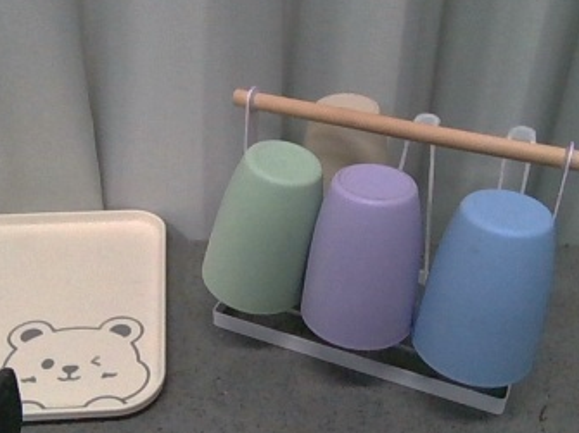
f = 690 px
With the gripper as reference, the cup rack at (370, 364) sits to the right.
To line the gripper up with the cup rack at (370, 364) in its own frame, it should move 0.093m right and 0.269m down.
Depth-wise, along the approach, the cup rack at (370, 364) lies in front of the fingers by 0.315m.
